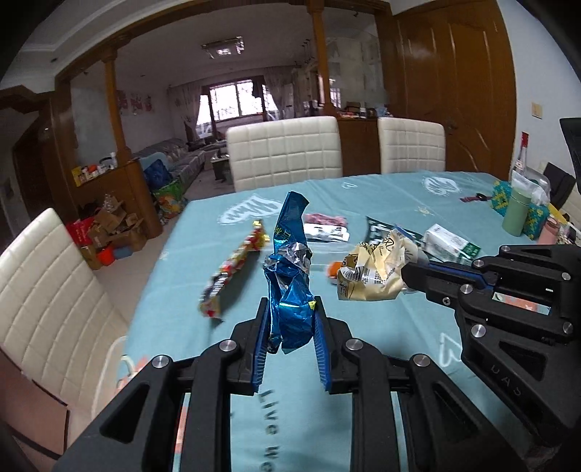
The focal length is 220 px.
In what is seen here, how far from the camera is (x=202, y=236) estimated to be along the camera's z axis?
0.466 m

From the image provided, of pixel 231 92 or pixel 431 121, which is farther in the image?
pixel 231 92

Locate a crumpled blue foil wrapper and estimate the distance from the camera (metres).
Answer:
(291, 276), 0.123 metres

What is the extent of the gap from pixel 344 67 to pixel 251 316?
282.6 cm

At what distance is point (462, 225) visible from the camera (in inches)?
16.15

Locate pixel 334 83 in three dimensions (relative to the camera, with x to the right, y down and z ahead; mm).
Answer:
(505, -1887, 2040)

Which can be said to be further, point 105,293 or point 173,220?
point 173,220

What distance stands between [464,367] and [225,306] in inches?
12.84

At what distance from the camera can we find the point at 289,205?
13.1cm

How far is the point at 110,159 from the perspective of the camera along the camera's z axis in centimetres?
166.0

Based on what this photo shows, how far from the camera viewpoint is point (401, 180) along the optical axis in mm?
645

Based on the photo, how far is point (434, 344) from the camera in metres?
0.210

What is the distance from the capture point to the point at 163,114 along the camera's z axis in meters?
4.022

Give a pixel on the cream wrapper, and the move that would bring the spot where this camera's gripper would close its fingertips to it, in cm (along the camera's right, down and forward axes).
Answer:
[374, 272], offset (5.6, -1.7, 1.2)

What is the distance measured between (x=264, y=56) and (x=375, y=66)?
316.6 centimetres

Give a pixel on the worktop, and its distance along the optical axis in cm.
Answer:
(381, 323), 25.1 cm

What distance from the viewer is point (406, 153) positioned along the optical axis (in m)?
0.823

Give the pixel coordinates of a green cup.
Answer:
(516, 214)

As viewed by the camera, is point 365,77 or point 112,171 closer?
point 112,171

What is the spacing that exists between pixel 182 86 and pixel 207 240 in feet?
20.070

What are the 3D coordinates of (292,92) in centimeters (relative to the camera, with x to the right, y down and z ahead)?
(3.0, -382.5, 460.1)
